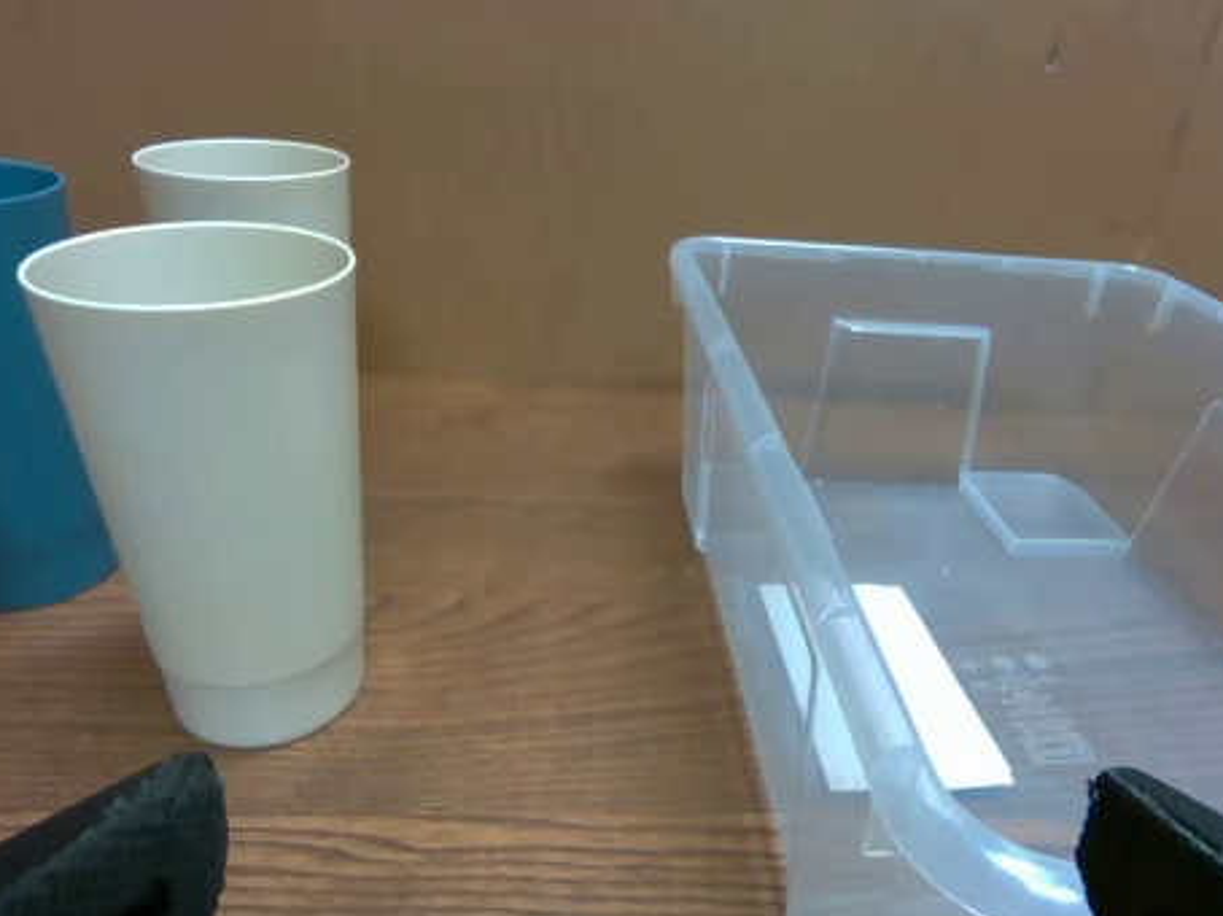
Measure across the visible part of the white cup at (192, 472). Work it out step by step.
Physical size ≈ 17.6 cm
Opposite edges: (185, 225), (200, 736)
Apparent size = sqrt((200 - 185)^2 + (736 - 225)^2) = 511 px
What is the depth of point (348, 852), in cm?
27.8
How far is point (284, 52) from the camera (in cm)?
50.1
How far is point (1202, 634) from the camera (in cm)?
41.6
